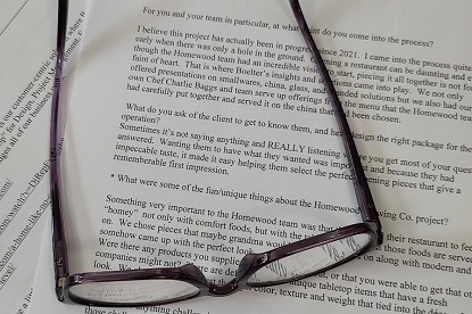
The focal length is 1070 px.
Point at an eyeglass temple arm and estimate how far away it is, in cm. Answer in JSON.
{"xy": [56, 145], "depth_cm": 46.0}
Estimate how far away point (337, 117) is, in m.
0.457
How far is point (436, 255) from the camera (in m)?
0.442
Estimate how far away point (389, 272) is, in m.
0.441
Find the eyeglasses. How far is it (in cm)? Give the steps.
Location: (251, 263)
Opposite edges: (54, 249), (364, 178)
Span in pixels = sqrt((364 - 54)**2 + (249 - 178)**2) = 318 px
Actual span ~ 13.0 cm
Distance = focal length * actual span / span in pixels = 1070 * 13.0 / 318 = 43.7 cm
